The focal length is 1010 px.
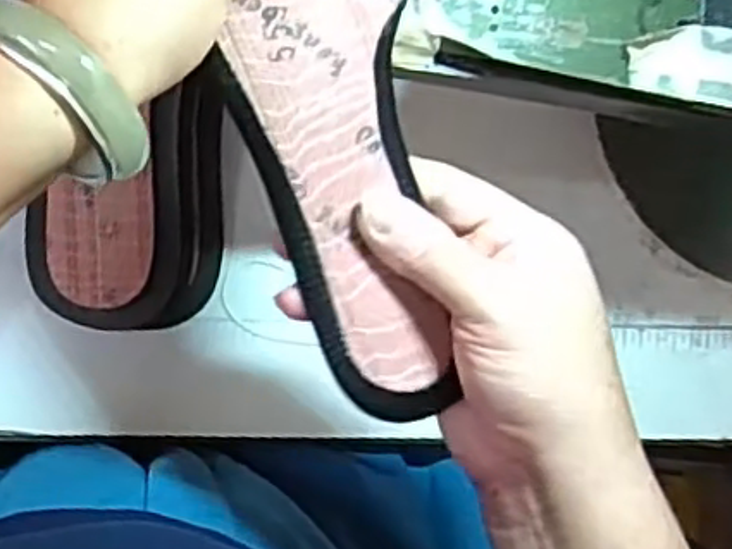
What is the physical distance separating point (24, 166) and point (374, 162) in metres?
0.127

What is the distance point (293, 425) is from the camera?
0.550m

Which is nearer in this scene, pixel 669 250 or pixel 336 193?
pixel 336 193

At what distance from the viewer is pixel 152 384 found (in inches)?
21.01

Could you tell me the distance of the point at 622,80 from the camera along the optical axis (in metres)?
0.387

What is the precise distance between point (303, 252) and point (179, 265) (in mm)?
174

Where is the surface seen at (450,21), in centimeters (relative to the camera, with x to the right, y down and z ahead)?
(3.0, -9.2, 36.8)

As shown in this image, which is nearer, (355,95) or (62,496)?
(355,95)

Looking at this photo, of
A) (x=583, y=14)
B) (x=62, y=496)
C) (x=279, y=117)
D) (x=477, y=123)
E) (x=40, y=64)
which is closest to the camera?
(x=40, y=64)

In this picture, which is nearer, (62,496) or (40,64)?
(40,64)

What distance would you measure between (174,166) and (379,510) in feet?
0.667

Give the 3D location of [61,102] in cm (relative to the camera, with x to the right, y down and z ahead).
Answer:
(-8.8, -5.0, 28.3)

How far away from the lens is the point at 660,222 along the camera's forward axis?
598 millimetres

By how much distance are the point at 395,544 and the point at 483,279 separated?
0.693 ft

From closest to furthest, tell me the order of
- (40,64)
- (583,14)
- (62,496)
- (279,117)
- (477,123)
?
1. (40,64)
2. (279,117)
3. (583,14)
4. (62,496)
5. (477,123)

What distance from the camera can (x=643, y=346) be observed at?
60.2 centimetres

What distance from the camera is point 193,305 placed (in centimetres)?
52.5

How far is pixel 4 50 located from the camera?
0.282m

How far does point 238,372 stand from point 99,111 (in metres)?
0.273

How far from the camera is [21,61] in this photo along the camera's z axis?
0.924ft

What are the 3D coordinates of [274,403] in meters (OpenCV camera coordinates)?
(-0.050, 0.069, 0.547)

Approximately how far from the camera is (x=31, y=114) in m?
0.277

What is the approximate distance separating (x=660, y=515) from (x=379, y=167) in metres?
0.145
